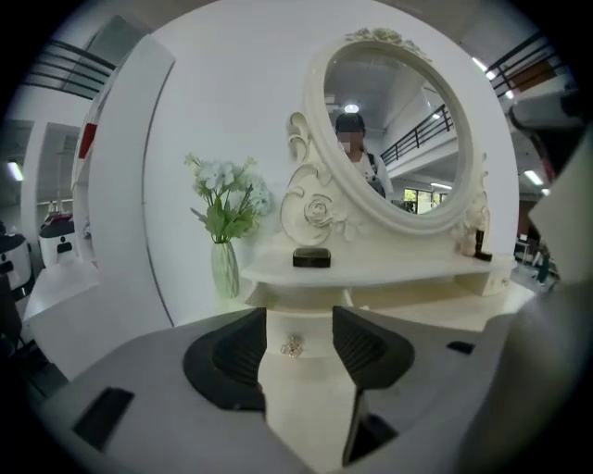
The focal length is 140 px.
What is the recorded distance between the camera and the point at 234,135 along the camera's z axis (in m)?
0.302

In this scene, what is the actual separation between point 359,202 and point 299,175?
0.464 feet

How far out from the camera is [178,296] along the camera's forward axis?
46.7 cm

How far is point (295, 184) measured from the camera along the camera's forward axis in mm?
294

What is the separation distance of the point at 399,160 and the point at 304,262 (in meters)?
0.352

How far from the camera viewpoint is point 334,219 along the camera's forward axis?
30.0 centimetres

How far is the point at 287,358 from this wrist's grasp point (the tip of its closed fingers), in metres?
0.146

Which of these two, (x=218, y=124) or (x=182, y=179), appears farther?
(x=182, y=179)

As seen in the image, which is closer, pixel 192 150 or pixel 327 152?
pixel 327 152

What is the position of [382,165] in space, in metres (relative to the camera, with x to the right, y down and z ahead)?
(0.206, -0.181, 0.292)

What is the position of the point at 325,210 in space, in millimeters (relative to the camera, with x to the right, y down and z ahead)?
(55, -56, 279)

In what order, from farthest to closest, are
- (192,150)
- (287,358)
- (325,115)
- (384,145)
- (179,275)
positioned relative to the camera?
(179,275), (192,150), (384,145), (325,115), (287,358)

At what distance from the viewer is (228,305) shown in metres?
0.247

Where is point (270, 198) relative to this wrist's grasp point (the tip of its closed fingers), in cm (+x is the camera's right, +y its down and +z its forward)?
(-5.5, -11.8, 11.1)

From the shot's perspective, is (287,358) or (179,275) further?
(179,275)

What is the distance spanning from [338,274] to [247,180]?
0.692 ft

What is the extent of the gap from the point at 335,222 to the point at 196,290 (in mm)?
523

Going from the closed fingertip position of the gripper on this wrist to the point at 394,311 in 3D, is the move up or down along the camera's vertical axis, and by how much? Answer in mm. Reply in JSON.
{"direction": "down", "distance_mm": 92}

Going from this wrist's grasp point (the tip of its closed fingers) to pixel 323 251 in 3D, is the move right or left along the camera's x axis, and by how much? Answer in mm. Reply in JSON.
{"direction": "right", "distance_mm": 39}

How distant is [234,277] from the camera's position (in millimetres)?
268

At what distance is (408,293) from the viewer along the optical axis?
0.272 m

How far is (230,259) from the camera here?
0.862 ft

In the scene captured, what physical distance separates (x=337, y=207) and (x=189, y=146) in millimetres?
485

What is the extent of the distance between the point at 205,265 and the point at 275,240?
271 millimetres

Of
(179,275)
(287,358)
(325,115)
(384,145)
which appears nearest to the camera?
(287,358)

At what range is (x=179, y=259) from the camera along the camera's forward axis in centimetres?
41.8

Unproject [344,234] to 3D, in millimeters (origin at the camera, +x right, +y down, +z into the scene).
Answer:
(103, -8, 307)
